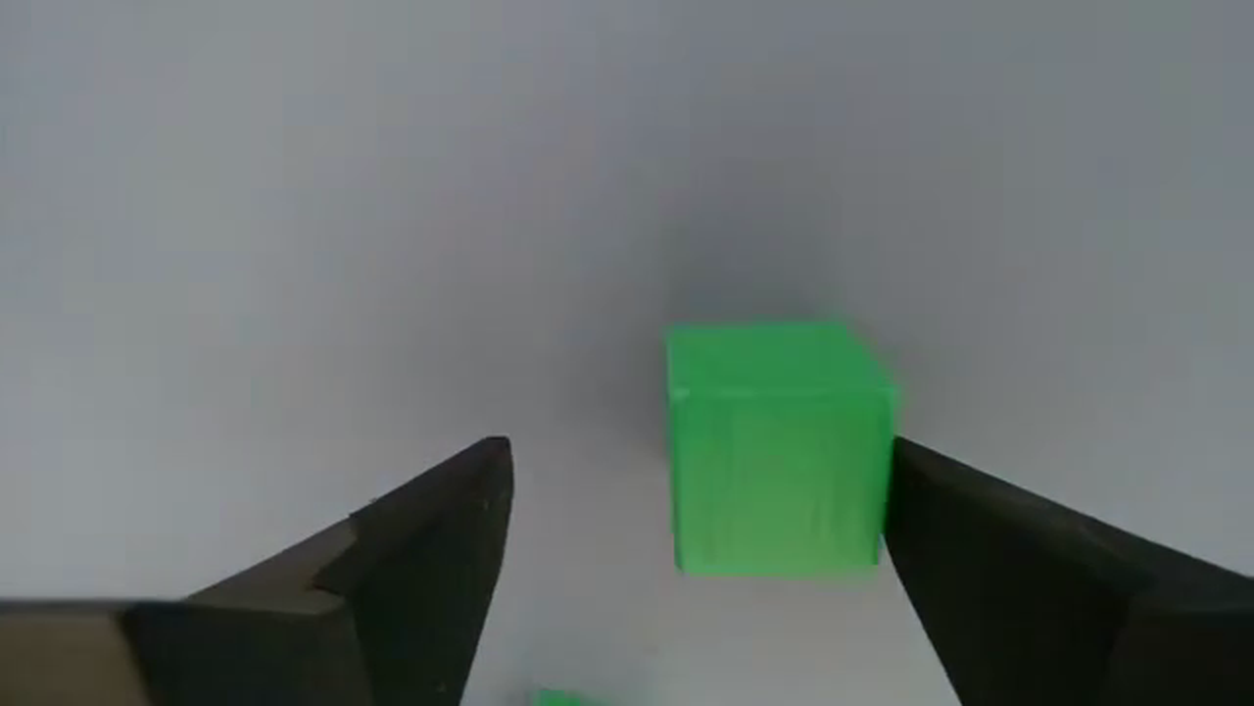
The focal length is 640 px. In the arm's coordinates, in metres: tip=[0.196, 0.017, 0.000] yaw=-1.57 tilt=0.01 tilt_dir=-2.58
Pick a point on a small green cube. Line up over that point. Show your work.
Small green cube: at (774, 450)
Going straight down, the gripper lands at: (690, 469)
Gap right in the image ~ 0.009 m
Gap up in the image ~ 0.014 m
Image right, in the arm's axes = (cos(yaw), sin(yaw)) = (cos(-1.57), sin(-1.57)) = (0.001, -1.000)
Image up, in the arm's axes = (-sin(yaw), cos(yaw)) = (1.000, 0.001)
Move = gap right * image right + gap up * image up = 0.009 * (0.001, -1.000) + 0.014 * (1.000, 0.001) = (0.014, -0.009) m
Target = tip + move = (0.196, 0.017) + (0.014, -0.009) = (0.210, 0.008) m
Length of the move = sqrt(0.014**2 + (-0.009)**2) = 0.017 m
Lined up before moving (within 0.02 m)? 0.017 < 0.02, so yes
